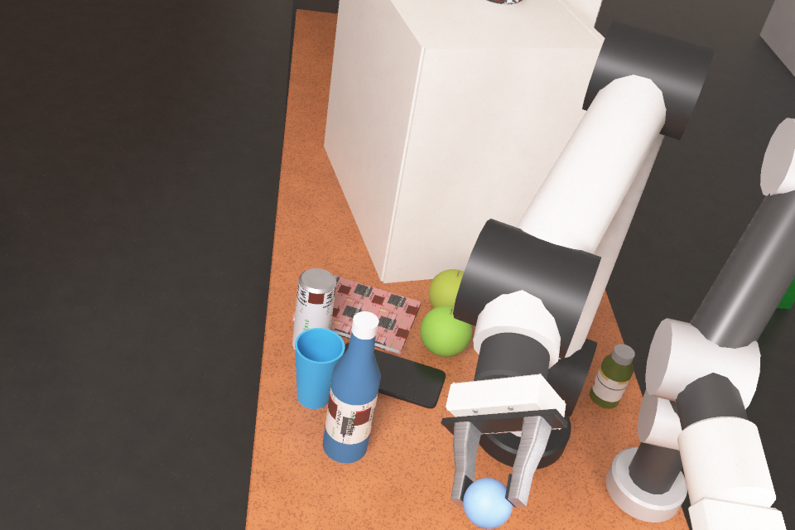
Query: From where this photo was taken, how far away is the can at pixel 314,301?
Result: Approx. 119.5 cm
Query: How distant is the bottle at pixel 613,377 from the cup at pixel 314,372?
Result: Approx. 43.1 cm
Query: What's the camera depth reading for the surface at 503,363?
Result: Approx. 74.1 cm
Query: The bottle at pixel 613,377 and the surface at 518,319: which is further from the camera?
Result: The bottle at pixel 613,377
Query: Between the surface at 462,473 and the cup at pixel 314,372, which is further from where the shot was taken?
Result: The cup at pixel 314,372
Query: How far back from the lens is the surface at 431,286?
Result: Approx. 136.2 cm
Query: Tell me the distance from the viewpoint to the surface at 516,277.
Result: Approx. 77.7 cm
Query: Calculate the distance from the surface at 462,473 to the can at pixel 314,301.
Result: Approx. 51.8 cm
